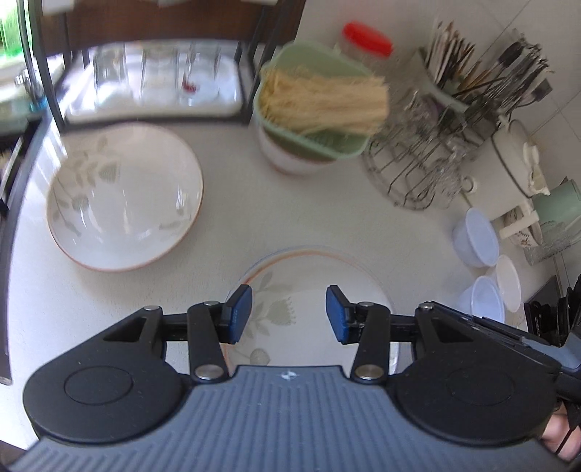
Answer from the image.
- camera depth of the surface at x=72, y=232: 9 inches
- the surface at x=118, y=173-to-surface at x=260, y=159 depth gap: 3 inches
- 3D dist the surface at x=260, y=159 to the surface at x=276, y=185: 2 inches
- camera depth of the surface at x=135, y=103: 12 inches
